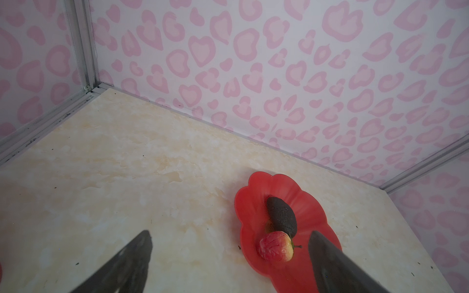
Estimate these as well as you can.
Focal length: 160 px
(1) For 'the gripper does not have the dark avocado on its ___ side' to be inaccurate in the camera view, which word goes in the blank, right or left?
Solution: right
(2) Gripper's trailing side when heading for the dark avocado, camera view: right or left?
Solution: left
